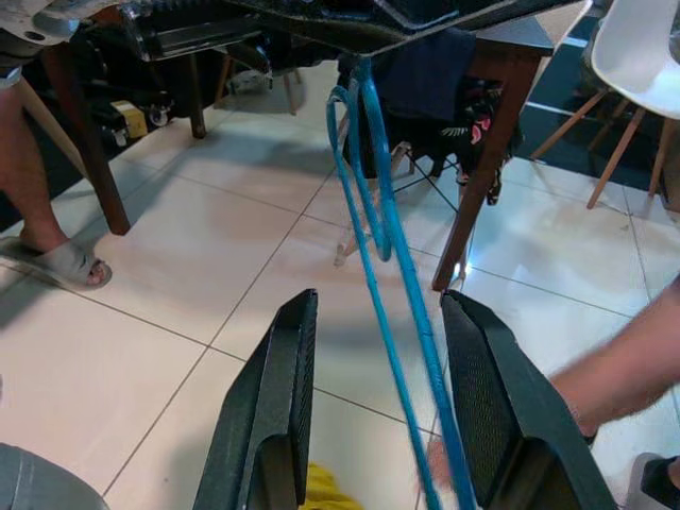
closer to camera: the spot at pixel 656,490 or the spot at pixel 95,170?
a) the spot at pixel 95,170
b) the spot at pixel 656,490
b
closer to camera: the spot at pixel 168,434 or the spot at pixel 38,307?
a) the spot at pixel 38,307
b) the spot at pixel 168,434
b
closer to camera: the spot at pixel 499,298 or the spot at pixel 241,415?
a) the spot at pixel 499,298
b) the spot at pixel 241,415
b
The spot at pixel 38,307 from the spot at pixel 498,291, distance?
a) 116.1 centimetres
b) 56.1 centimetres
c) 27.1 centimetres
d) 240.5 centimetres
a
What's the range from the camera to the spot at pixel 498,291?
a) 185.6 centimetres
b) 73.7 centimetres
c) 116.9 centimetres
c
